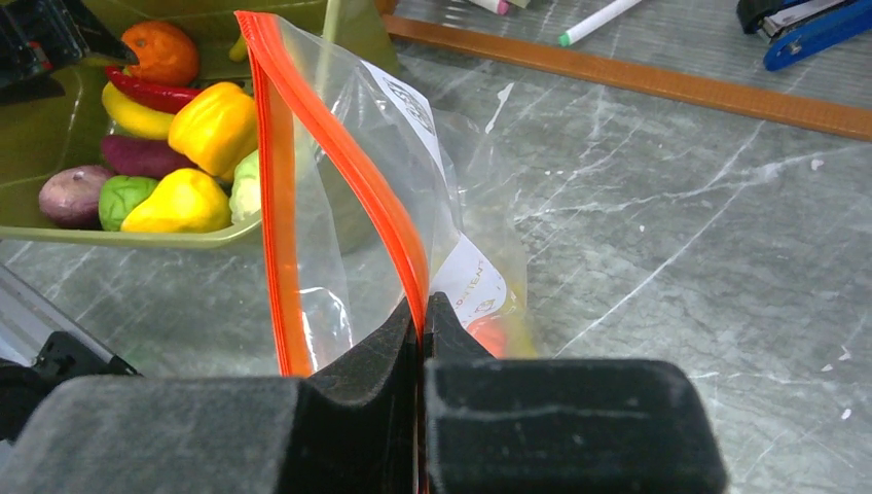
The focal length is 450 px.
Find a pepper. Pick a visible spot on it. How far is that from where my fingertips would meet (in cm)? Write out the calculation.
Where the fingertips would meet: at (426, 301), depth ≈ 14.9 cm
Pepper: at (213, 128), depth ≈ 39.1 cm
Ahead = object depth − fingertip depth = 39.1 − 14.9 = 24.2 cm
Right of the fingertips ≈ -19.7 cm
Down from the fingertips ≈ -12.1 cm
Straight-line distance = √(ahead² + right² + down²) = √(24.2² + (-19.7)² + (-12.1)²) = 33.5 cm
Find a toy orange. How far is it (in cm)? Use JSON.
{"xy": [161, 45], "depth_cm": 45.7}
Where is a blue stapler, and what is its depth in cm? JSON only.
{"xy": [800, 26], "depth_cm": 33.3}
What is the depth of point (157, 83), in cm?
46.8
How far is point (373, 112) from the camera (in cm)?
16.4
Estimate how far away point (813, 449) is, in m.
0.313
